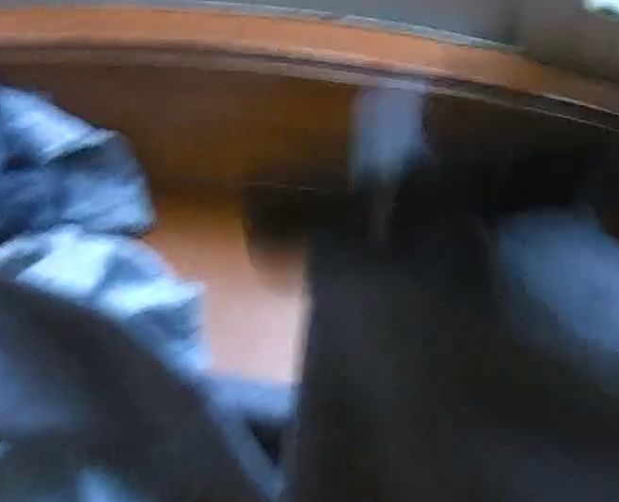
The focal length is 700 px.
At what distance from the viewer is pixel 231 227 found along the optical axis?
0.392 metres

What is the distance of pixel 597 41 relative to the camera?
1.456 feet

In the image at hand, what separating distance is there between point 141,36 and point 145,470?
26.9 cm

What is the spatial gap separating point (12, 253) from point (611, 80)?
40.5 centimetres

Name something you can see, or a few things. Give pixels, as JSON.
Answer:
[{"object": "grey sweater", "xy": [615, 407]}]

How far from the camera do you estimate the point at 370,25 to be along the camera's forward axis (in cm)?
46.0

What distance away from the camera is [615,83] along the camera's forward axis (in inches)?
17.83

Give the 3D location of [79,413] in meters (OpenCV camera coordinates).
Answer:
(-0.081, 0.055, 0.231)

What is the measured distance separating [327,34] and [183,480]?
299mm

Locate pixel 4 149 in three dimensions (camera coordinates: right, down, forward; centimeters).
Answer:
(-14.0, -5.2, 30.1)

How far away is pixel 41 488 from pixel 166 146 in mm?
245

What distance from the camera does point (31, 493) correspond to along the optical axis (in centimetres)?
22.6

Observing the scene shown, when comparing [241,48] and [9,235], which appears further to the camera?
[241,48]

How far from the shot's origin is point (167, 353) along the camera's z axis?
0.719 feet

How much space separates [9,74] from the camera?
15.76 inches

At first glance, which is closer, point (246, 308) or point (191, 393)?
point (191, 393)

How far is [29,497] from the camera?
0.737 ft

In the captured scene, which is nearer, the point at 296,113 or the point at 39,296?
the point at 39,296
